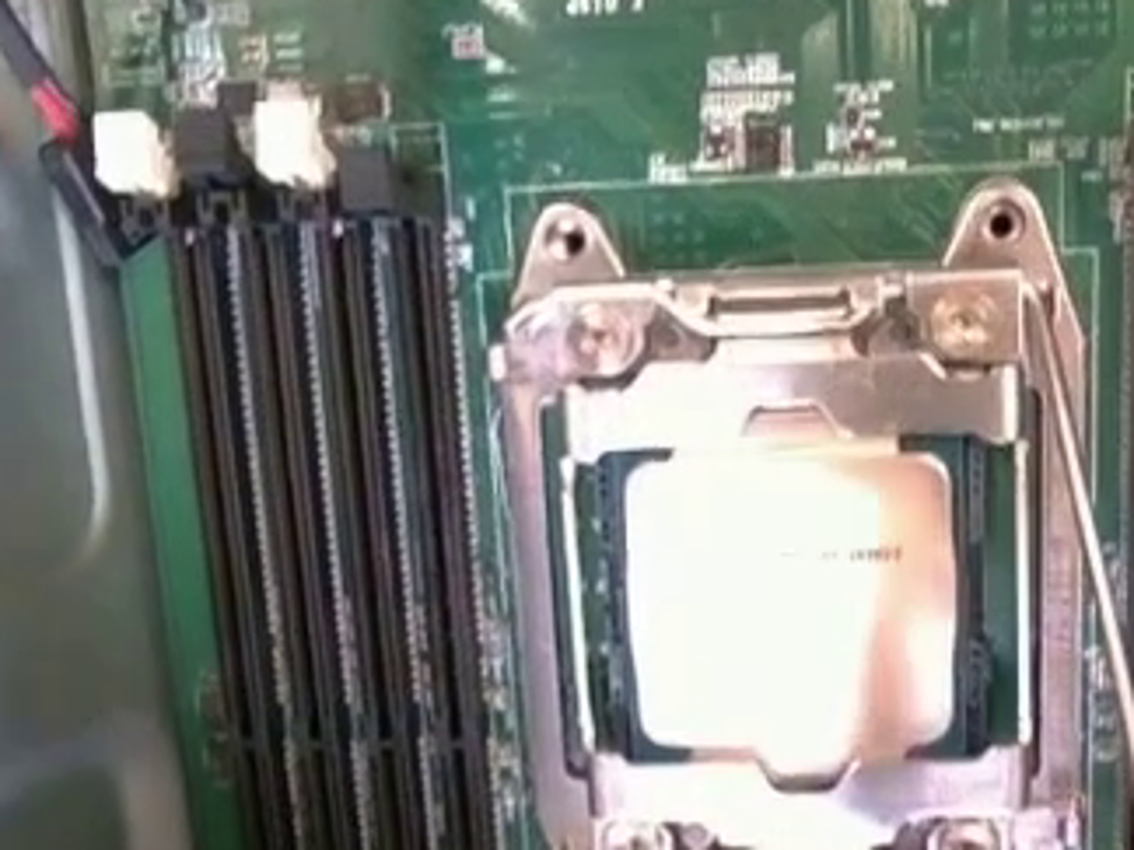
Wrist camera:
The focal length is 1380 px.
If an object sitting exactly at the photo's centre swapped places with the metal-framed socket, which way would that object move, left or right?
Right.
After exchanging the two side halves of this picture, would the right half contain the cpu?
No.
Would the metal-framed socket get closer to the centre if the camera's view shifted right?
Yes.
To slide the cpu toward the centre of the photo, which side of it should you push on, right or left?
Right.
